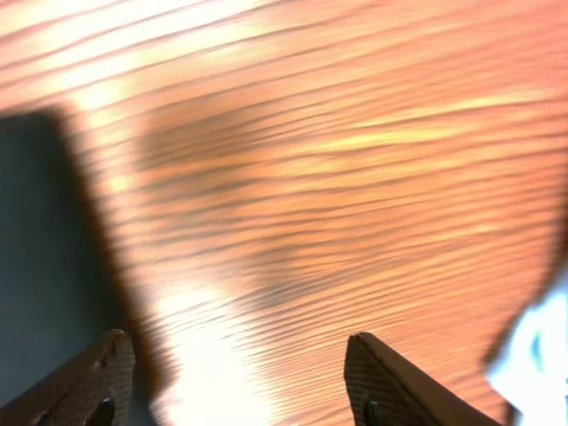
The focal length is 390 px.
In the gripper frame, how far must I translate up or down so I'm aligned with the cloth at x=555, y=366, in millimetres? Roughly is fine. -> down by 96
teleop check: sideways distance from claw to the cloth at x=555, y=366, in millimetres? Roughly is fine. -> right by 177
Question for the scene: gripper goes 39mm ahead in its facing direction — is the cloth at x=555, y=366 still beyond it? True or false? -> true
